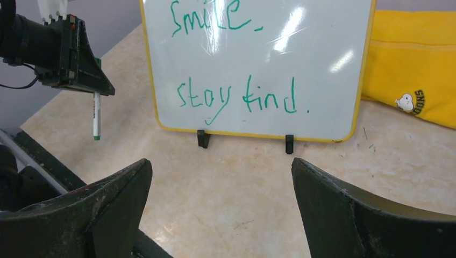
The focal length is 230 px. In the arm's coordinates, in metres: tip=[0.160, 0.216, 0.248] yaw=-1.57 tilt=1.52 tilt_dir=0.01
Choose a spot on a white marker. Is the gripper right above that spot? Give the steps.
White marker: at (97, 122)
Spot straight below the gripper: (256, 242)
Gap right in the image ≈ -0.246 m
Gap up in the image ≈ 0.175 m
Image right, in the arm's axes = (cos(yaw), sin(yaw)) = (cos(-1.57), sin(-1.57)) = (0.001, -1.000)
Image up, in the arm's axes = (-sin(yaw), cos(yaw)) = (1.000, 0.001)
Move = gap right × image right + gap up × image up = -0.246 × (0.001, -1.000) + 0.175 × (1.000, 0.001) = (0.175, 0.246) m
New position = tip + move = (0.160, 0.216) + (0.175, 0.246) = (0.335, 0.462) m
Length of the move = √(0.175² + 0.246²) = 0.302 m
Lined up (within 0.02 m)? 0.302 ≥ 0.02, so no
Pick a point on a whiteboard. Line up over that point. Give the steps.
Whiteboard: at (257, 60)
Spot straight below the gripper: (256, 242)
Gap right in the image ≈ 0.031 m
Gap up in the image ≈ 0.231 m
Image right, in the arm's axes = (cos(yaw), sin(yaw)) = (cos(-1.57), sin(-1.57)) = (0.001, -1.000)
Image up, in the arm's axes = (-sin(yaw), cos(yaw)) = (1.000, 0.001)
Move = gap right × image right + gap up × image up = 0.031 × (0.001, -1.000) + 0.231 × (1.000, 0.001) = (0.231, -0.031) m
New position = tip + move = (0.160, 0.216) + (0.231, -0.031) = (0.391, 0.185) m
Length of the move = √(0.231² + (-0.031)²) = 0.233 m
Lined up to begin with (within 0.02 m)? 0.233 ≥ 0.02, so no
